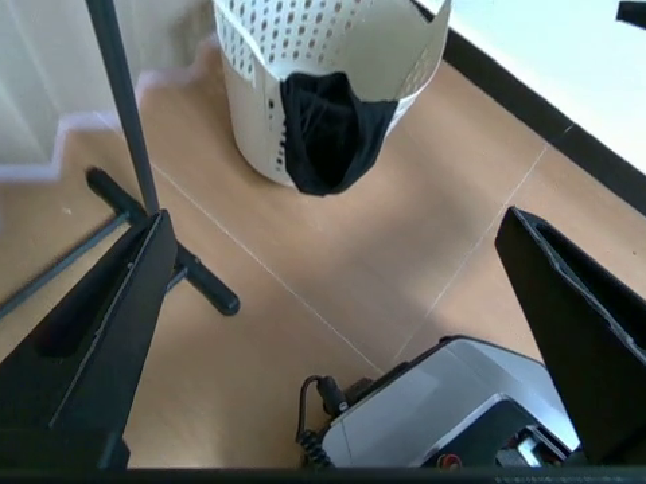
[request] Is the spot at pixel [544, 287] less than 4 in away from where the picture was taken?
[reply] nope
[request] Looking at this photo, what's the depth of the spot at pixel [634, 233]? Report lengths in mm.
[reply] about 1147 mm
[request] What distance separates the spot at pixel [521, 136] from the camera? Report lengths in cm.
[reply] about 121.9 cm
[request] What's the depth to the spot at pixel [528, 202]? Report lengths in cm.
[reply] about 112.2 cm
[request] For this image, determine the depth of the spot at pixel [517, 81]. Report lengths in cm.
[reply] about 118.3 cm
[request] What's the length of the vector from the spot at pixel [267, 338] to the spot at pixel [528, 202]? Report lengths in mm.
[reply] about 736 mm
